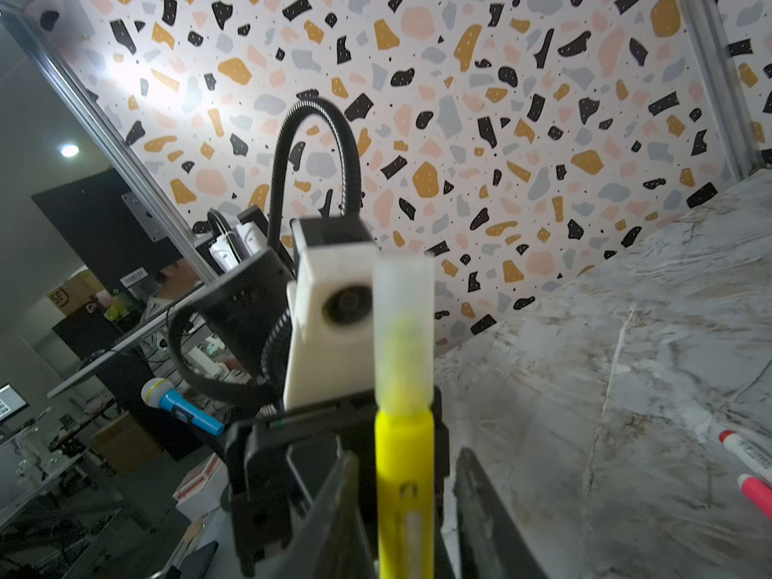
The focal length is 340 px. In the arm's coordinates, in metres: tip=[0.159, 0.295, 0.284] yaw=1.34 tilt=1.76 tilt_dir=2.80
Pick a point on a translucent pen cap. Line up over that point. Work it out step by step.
Translucent pen cap: pixel (395, 368)
Where the gripper would land: below the image
Error right in the image ~ 0.014 m
Error up in the image ~ -0.007 m, after correcting for the viewing angle (in raw pixels, the point is above the landing spot)
Image right, in the arm's axes = (cos(yaw), sin(yaw)) = (cos(1.34), sin(1.34)) = (0.229, 0.973)
Image up, in the arm's axes = (-sin(yaw), cos(yaw)) = (-0.973, 0.229)
Move = error right * image right + error up * image up = 0.014 * (0.229, 0.973) + (-0.007) * (-0.973, 0.229) = (0.010, 0.012) m
Target = tip + move = (0.159, 0.295) + (0.010, 0.012) = (0.169, 0.307) m
Length of the move = sqrt(0.010**2 + 0.012**2) = 0.016 m
Lined up to begin with (within 0.02 m)? 0.016 < 0.02, so yes
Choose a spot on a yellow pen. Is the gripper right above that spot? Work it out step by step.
Yellow pen: pixel (405, 424)
Where the gripper would land: below the image
Error right in the image ~ 0.011 m
Error up in the image ~ -0.010 m, after correcting for the viewing angle (in raw pixels, the point is above the landing spot)
Image right, in the arm's axes = (cos(yaw), sin(yaw)) = (cos(1.34), sin(1.34)) = (0.229, 0.973)
Image up, in the arm's axes = (-sin(yaw), cos(yaw)) = (-0.973, 0.229)
Move = error right * image right + error up * image up = 0.011 * (0.229, 0.973) + (-0.010) * (-0.973, 0.229) = (0.012, 0.008) m
Target = tip + move = (0.159, 0.295) + (0.012, 0.008) = (0.171, 0.303) m
Length of the move = sqrt(0.012**2 + 0.008**2) = 0.014 m
Lined up (within 0.02 m)? 0.014 < 0.02, so yes
